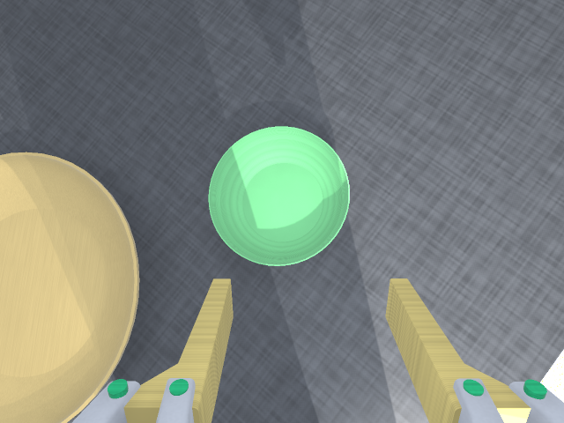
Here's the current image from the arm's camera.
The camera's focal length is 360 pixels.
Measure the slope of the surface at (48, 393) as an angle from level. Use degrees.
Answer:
Roughly 22 degrees.
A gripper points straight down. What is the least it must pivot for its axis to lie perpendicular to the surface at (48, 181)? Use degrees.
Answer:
Roughly 27 degrees.
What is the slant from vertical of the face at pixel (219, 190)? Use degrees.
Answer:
Roughly 27 degrees.
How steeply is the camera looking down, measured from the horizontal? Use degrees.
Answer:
Roughly 78 degrees.
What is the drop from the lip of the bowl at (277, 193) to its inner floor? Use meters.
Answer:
Roughly 0.04 m.
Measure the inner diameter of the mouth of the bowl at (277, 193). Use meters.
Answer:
Roughly 0.12 m.
